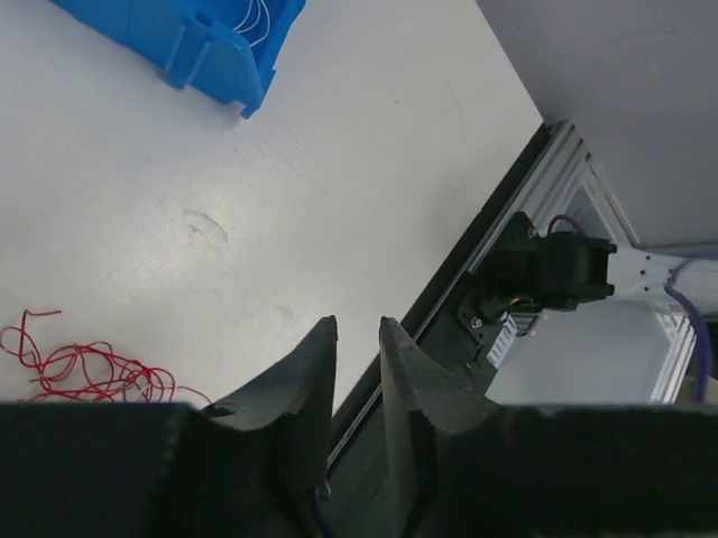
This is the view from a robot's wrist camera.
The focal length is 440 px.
### Compute the norm of the vector from pixel <457, 172> to pixel <193, 322>. Give it in centimeters.
37.3

### Compute the norm of the vector from pixel <281, 139> to pixel <405, 156>. Give it in centimeters.
15.9

### Compute the norm of the vector from pixel <132, 327> to pixel <282, 410>. Give it in centimeters.
34.4

### What's the additional depth of pixel <405, 156> compared with pixel <282, 410>? Give it in centimeters.
45.5

### Along the viewing direction, how far away is pixel <695, 193>? Give it in centimeters.
68.5

